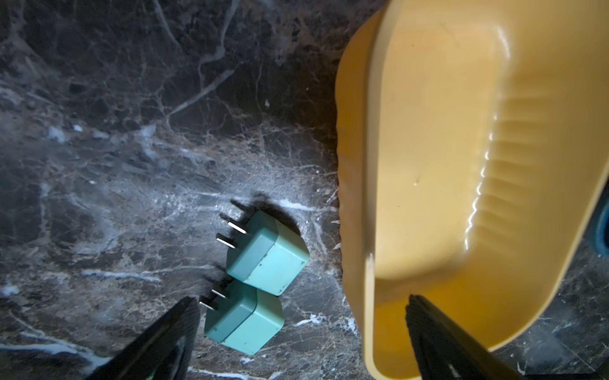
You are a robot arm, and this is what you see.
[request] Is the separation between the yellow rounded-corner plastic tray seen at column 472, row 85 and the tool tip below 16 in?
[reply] Yes
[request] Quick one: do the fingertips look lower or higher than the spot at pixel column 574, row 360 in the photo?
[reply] Higher
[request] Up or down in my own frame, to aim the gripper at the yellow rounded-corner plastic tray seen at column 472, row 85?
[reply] Up
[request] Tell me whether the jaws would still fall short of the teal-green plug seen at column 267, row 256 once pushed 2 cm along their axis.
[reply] Yes
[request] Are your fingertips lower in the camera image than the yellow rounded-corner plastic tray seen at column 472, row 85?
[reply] Yes
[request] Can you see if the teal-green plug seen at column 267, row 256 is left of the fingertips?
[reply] Yes
